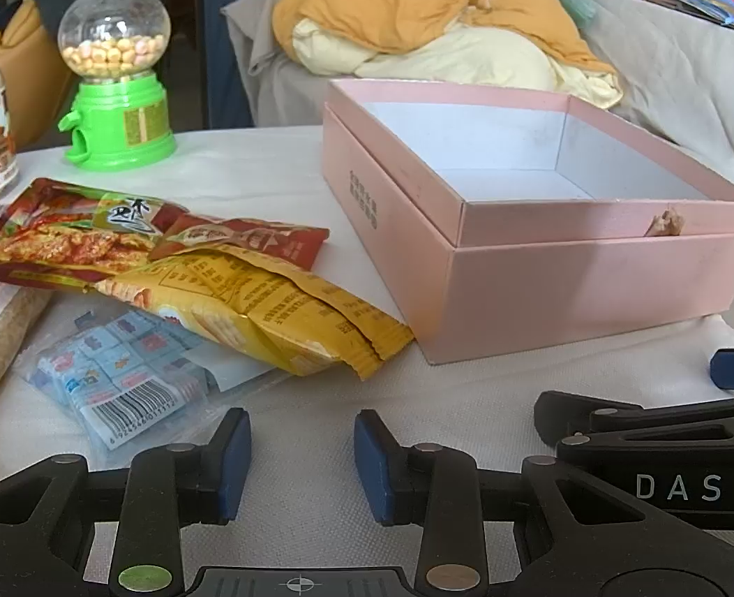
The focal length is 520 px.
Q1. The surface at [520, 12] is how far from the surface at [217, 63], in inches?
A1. 37.6 inches

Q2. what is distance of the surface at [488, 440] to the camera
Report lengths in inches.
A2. 6.7 inches

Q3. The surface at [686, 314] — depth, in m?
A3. 0.237 meters

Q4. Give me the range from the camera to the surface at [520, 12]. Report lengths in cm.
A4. 82.9 centimeters

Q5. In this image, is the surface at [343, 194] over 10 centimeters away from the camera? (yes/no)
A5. yes

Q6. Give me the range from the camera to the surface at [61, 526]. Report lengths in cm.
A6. 6.5 centimeters

